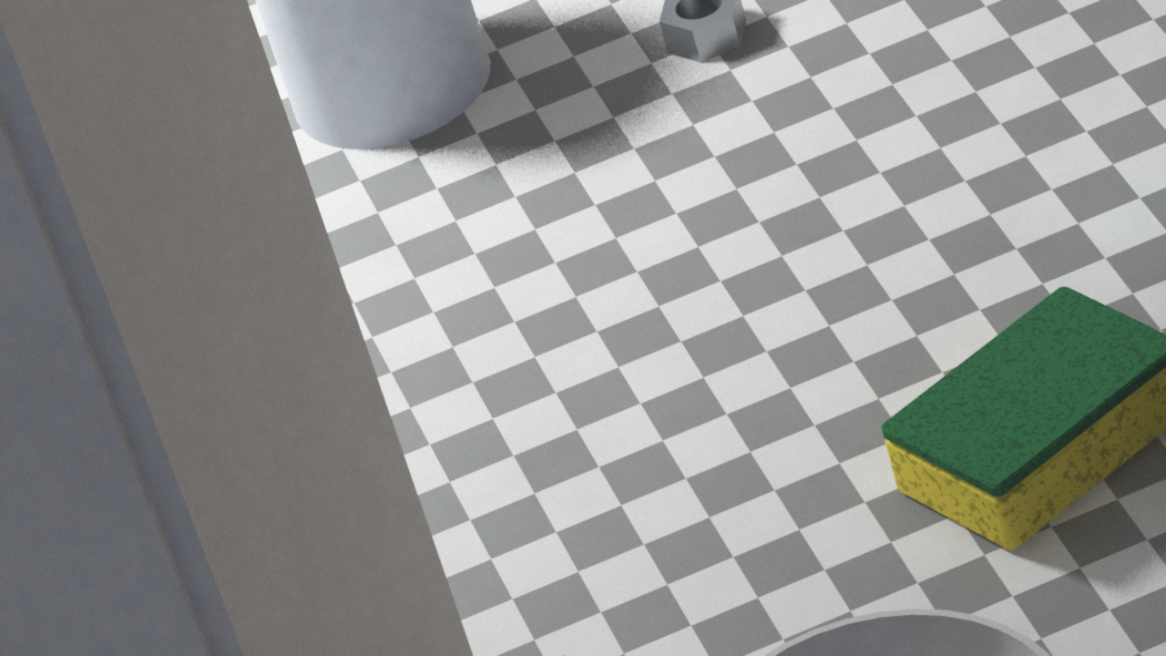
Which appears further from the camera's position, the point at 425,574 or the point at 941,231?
the point at 941,231

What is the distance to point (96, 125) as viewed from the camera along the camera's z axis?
49.60 inches

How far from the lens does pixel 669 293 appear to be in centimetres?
199.2

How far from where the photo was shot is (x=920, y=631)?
5.748 feet

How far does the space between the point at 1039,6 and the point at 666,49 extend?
0.162 m

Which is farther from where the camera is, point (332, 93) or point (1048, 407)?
point (332, 93)

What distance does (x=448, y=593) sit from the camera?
5.199 feet

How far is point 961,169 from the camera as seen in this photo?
2.010 meters

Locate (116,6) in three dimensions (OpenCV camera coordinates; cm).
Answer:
(-12.2, -8.4, 130.0)

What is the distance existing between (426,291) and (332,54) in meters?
0.124

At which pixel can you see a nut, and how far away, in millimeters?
[701,27], 2103 millimeters

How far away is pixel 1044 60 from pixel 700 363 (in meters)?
0.216

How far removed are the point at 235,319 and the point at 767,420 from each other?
0.571m

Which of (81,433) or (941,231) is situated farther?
(941,231)

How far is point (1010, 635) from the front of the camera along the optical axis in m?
1.729

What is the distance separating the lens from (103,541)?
1287mm

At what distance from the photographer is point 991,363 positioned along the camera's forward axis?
1855 mm

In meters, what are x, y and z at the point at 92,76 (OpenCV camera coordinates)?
(-0.125, -0.064, 1.265)
